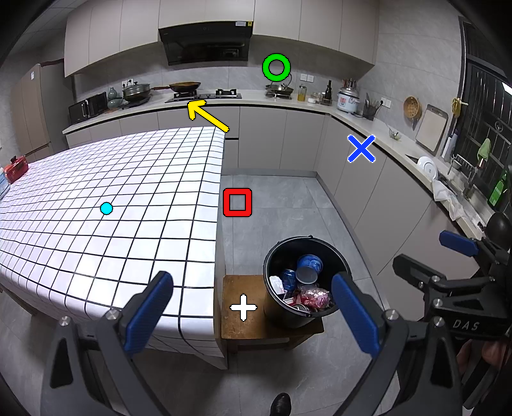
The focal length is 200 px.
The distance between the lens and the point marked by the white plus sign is 0.63 m.
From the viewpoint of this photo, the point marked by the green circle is 1.68 m away.
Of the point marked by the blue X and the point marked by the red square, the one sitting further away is the point marked by the red square.
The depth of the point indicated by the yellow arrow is 1.49 m.
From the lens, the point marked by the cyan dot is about 0.31 m away.
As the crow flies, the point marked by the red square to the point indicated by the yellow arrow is 1.00 m.
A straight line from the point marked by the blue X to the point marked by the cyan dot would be 1.51 m long.
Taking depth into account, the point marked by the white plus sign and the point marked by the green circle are 2.26 m apart.
